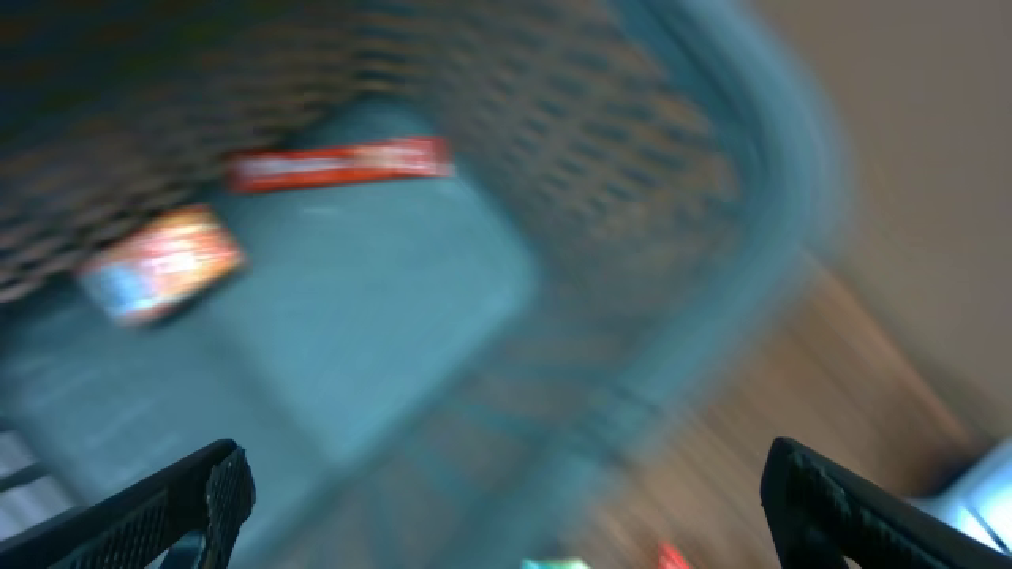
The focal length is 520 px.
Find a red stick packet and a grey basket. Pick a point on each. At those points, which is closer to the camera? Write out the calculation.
Red stick packet: pixel (413, 157), depth ≈ 41.7 cm
Grey basket: pixel (623, 218), depth ≈ 32.4 cm
Comparison: 32.4 < 41.7
Answer: grey basket
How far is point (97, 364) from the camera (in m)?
0.345
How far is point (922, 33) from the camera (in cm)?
38.8
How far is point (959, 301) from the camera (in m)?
0.495
